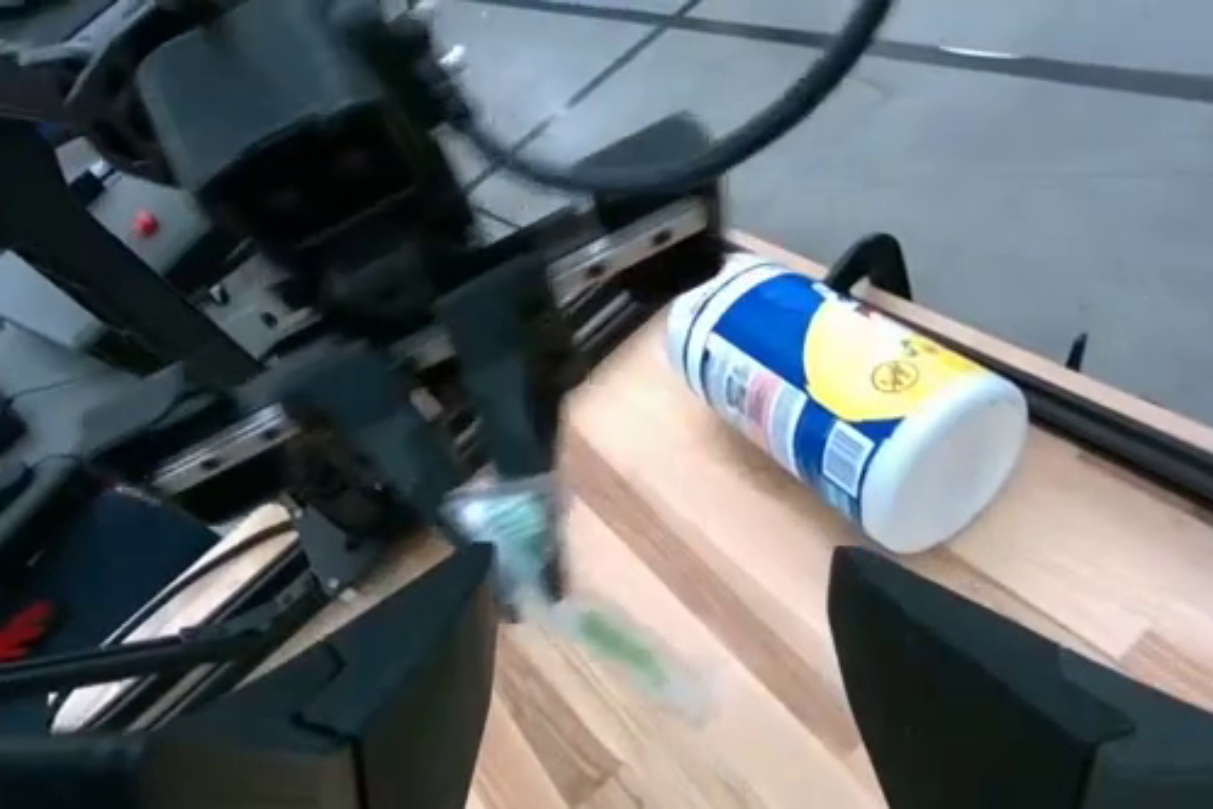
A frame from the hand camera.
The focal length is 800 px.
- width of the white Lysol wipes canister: 4.0 inches
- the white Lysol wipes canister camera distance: 15.8 inches
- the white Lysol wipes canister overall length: 8.9 inches
